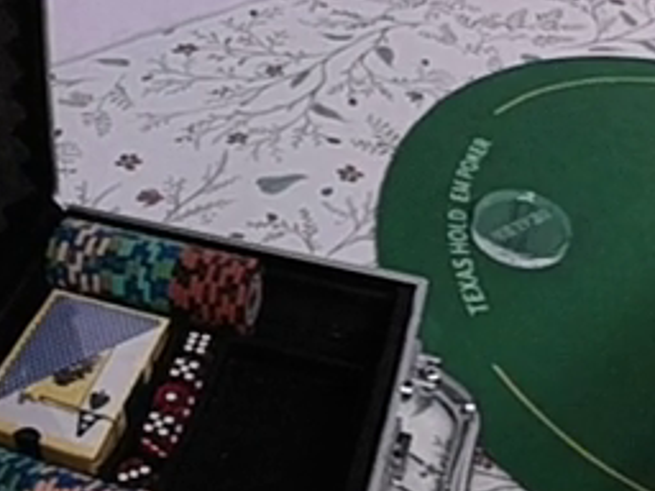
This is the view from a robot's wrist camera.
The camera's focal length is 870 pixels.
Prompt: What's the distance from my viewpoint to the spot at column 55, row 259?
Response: The depth is 43 cm.

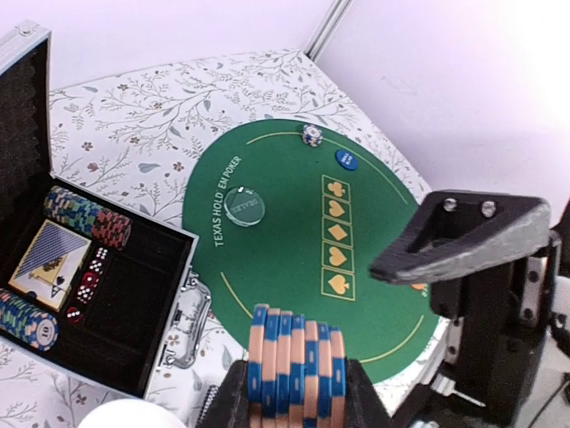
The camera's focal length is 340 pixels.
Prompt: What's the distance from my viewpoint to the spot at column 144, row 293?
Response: The depth is 36 cm.

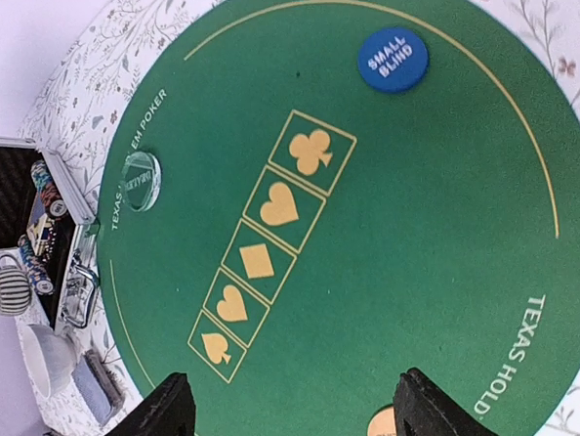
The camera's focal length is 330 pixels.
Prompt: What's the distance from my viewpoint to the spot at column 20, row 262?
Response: The depth is 53 cm.

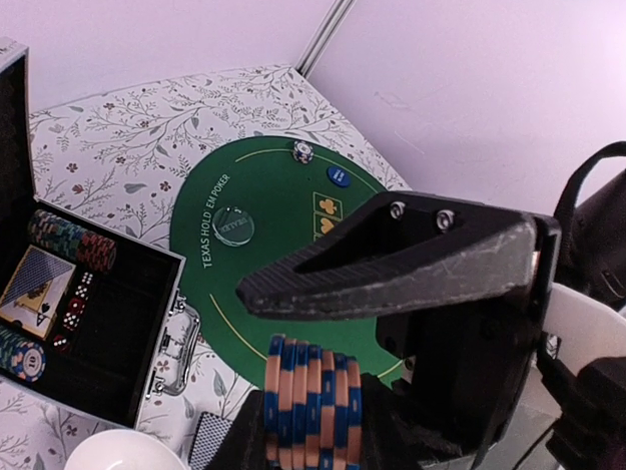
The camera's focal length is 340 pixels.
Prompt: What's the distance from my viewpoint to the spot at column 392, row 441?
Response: The depth is 6 cm.

